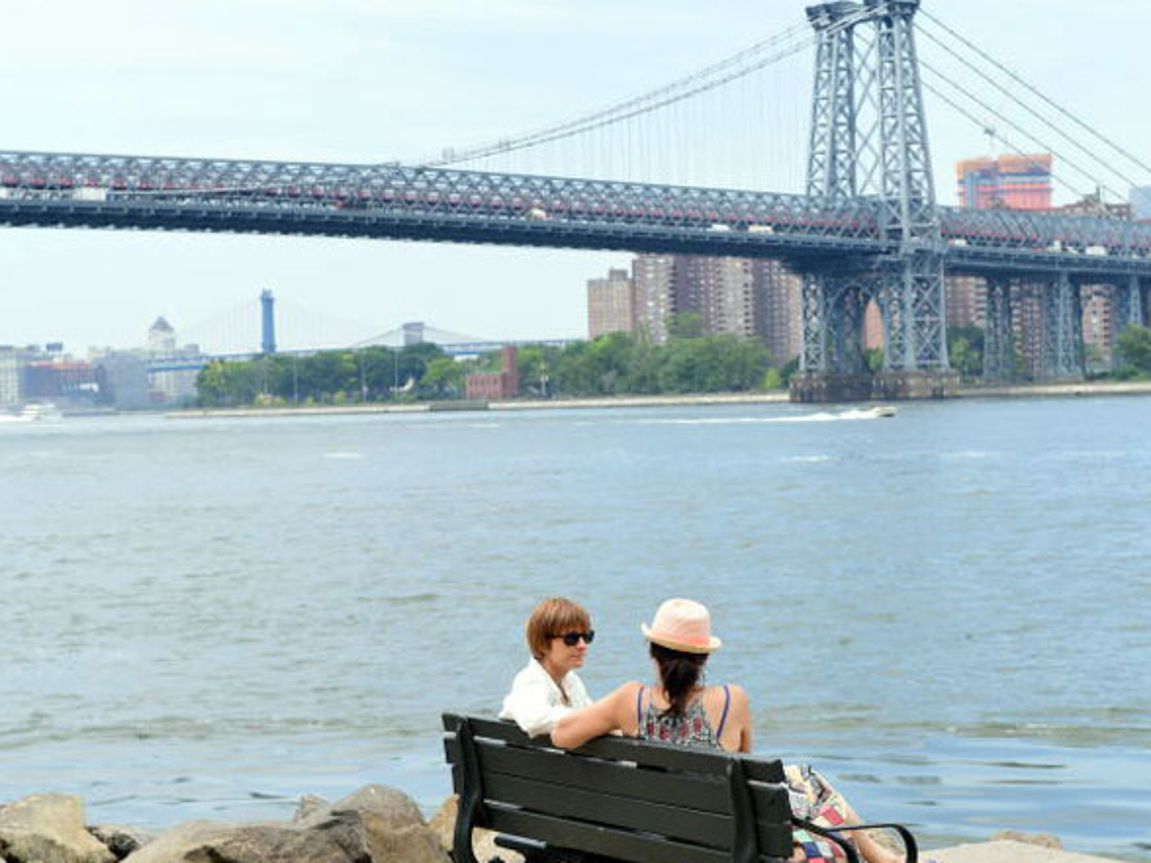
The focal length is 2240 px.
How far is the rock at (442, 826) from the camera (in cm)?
752.7
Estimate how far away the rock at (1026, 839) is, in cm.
739.1
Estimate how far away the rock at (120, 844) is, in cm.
800.0
